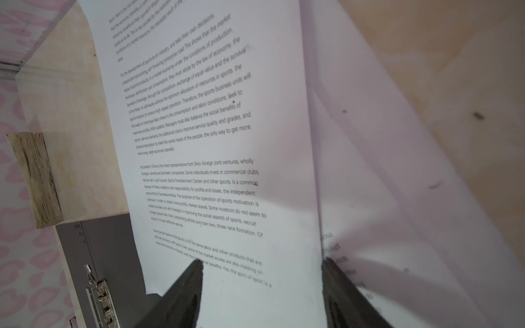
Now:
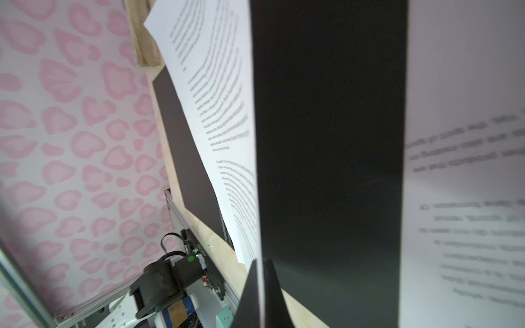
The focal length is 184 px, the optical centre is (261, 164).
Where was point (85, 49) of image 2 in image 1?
out of view
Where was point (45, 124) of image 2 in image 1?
out of view
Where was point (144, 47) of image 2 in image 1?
[45, 213]
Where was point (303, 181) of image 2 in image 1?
out of view
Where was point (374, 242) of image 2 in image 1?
out of view
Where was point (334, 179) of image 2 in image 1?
out of view
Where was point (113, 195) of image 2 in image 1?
out of view
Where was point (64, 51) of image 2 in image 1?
out of view
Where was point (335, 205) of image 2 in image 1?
out of view
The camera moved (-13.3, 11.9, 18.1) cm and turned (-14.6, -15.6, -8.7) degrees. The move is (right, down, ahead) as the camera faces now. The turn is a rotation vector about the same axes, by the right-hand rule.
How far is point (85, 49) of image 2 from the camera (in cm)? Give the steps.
In image 1: out of view, so can't triangulate
Depth: about 44.9 cm
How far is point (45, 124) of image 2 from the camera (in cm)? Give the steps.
In image 1: out of view, so can't triangulate
Depth: about 44.4 cm
